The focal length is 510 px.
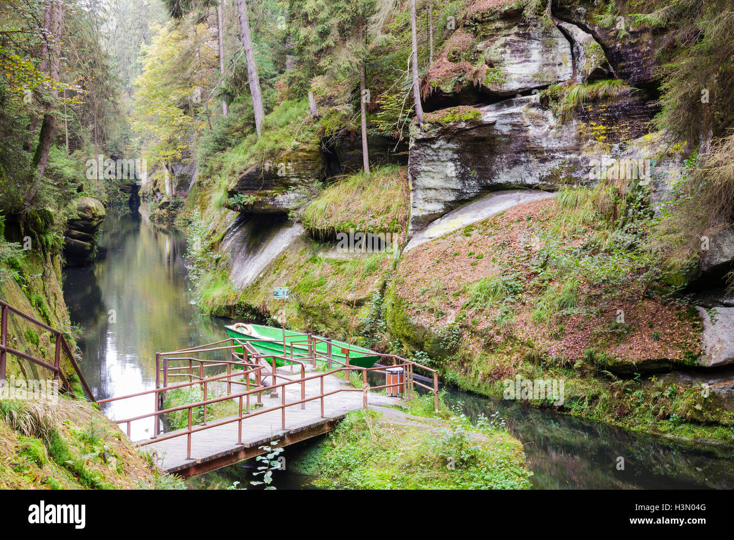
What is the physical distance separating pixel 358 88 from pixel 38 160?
13.2 meters

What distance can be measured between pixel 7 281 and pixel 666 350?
1381 centimetres

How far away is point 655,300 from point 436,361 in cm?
593

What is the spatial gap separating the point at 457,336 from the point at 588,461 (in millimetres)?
5209

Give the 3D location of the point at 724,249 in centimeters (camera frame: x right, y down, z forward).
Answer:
(756, -42, 1088)

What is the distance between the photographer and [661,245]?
447 inches

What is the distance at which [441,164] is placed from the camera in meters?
18.8

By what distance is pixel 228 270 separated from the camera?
25.3 metres

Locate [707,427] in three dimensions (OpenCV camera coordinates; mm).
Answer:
(6946, 3206, 10492)

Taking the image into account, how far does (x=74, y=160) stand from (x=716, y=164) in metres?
25.9

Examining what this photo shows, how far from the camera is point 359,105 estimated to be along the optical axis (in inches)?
884

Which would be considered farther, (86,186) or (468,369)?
(86,186)

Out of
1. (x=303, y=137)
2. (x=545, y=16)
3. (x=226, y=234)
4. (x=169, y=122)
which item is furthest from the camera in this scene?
(x=169, y=122)

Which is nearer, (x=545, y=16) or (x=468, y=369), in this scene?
(x=468, y=369)

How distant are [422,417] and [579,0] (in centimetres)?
1550

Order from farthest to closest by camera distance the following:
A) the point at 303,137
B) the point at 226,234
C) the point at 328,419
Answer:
the point at 226,234, the point at 303,137, the point at 328,419

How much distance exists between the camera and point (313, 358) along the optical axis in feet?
46.9

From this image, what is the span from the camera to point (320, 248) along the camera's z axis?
21.6 metres

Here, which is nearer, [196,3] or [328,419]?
[328,419]

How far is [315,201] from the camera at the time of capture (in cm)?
2184

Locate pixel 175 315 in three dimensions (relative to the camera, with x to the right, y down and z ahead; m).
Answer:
(-9.04, 2.14, 24.28)

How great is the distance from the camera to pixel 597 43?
16.8m

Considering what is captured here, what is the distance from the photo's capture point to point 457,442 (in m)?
8.33
